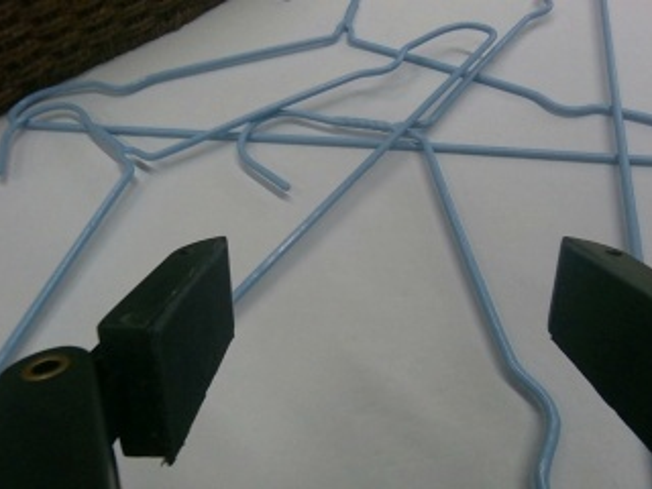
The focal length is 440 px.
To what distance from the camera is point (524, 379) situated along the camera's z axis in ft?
0.521

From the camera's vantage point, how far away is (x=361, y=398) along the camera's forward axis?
164mm

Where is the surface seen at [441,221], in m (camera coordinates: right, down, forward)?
(0.054, -0.011, 0.206)

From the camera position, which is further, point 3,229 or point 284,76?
point 284,76

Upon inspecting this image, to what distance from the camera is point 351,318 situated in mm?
183

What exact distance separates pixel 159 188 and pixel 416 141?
13.9 cm

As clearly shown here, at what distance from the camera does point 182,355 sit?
7.3 centimetres

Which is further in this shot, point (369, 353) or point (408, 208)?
point (408, 208)

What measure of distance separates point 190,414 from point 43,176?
0.233 meters

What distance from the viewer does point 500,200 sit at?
0.686ft

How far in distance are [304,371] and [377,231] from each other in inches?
2.89

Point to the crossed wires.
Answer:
(416, 143)

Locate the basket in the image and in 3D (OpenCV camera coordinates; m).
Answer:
(21, 51), at (-0.185, -0.117, 0.277)

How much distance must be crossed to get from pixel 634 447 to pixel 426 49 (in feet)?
0.806

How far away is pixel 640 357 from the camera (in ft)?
0.236

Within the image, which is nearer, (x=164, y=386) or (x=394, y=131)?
(x=164, y=386)

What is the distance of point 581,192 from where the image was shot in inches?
8.14

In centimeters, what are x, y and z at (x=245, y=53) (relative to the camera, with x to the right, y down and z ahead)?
(-5.4, -12.8, 29.9)

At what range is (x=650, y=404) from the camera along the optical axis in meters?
0.070
